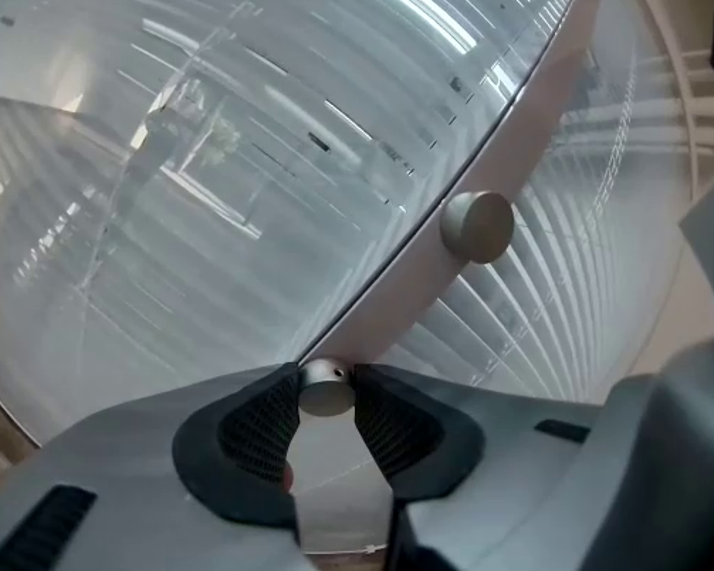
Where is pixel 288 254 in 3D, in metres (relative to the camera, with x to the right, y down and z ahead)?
(-0.038, -0.017, 0.114)

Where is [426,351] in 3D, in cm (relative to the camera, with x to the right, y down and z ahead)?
(5.8, 5.5, 17.6)

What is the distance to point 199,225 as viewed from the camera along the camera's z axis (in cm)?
9.5

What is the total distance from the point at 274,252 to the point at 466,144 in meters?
0.12

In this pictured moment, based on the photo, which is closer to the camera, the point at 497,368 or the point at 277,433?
the point at 277,433

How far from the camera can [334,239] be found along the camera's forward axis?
4.59 inches

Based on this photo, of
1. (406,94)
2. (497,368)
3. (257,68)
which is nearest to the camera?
(257,68)

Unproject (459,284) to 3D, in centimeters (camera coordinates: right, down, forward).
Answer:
(7.6, 0.0, 15.6)

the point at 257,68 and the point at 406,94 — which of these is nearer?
the point at 257,68

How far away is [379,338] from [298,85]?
135 millimetres

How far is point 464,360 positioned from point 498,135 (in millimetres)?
183

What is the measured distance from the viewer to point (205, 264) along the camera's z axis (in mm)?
104

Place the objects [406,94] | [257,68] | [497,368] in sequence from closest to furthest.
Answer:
[257,68] < [406,94] < [497,368]

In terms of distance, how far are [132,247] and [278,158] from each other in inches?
4.18

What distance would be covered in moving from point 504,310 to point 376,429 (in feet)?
0.53

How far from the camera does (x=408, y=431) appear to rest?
0.07 meters

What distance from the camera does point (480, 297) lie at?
0.548ft

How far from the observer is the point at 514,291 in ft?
0.57

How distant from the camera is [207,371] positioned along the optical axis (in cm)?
12.7

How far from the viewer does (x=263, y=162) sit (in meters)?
0.09

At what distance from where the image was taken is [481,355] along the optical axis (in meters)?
0.20

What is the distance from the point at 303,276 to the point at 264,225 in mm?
36

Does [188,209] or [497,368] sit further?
[497,368]
